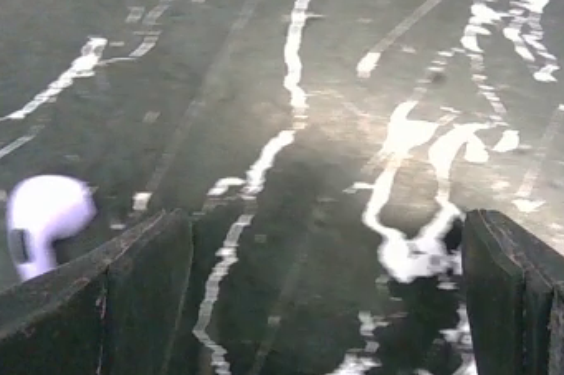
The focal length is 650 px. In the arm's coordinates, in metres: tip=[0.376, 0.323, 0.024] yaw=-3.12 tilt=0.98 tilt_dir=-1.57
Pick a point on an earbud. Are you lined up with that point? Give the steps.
Earbud: pixel (50, 207)
Spot straight below the gripper: (326, 221)
Gap right in the image ≈ -0.061 m
Gap up in the image ≈ 0.003 m
Image right, in the arm's axes = (cos(yaw), sin(yaw)) = (cos(-3.12), sin(-3.12)) = (-1.000, -0.022)
Image up, in the arm's axes = (-sin(yaw), cos(yaw)) = (0.022, -1.000)
Move = gap right × image right + gap up × image up = -0.061 × (-1.000, -0.022) + 0.003 × (0.022, -1.000) = (0.061, -0.002) m
New position = tip + move = (0.376, 0.323) + (0.061, -0.002) = (0.437, 0.321) m
Length of the move = √(0.061² + (-0.002)²) = 0.061 m
Lined up (within 0.02 m)? 0.061 ≥ 0.02, so no
